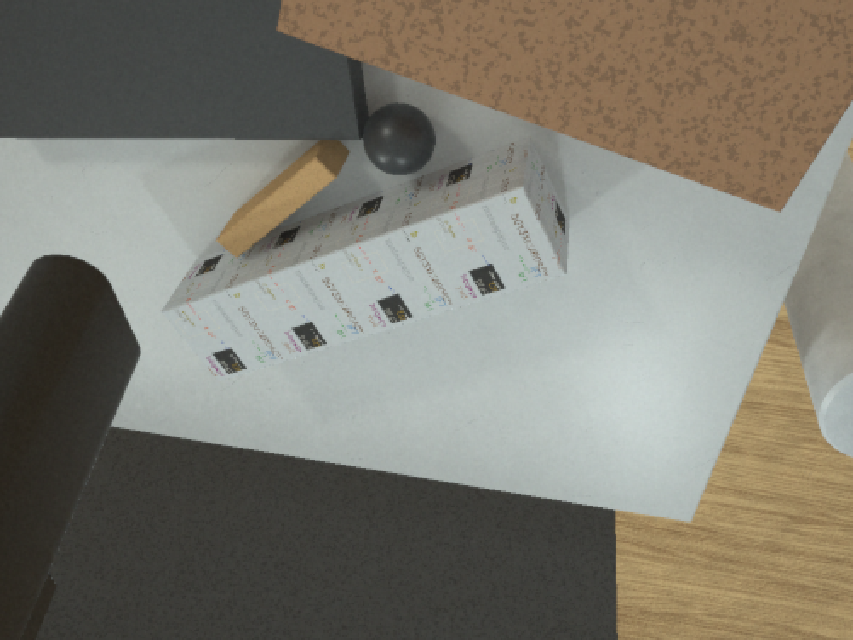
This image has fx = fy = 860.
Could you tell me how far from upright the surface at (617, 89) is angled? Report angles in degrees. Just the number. 90
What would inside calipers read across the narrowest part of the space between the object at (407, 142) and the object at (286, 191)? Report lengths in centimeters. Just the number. 1.9
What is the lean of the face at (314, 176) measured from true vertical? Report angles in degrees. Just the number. 89
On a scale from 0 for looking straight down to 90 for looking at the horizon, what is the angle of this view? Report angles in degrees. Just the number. 40
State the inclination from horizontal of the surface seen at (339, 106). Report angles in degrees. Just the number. 0
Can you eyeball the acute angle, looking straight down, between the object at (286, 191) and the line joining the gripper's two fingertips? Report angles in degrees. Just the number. 41
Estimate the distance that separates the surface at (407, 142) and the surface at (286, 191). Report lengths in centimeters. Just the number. 7.9
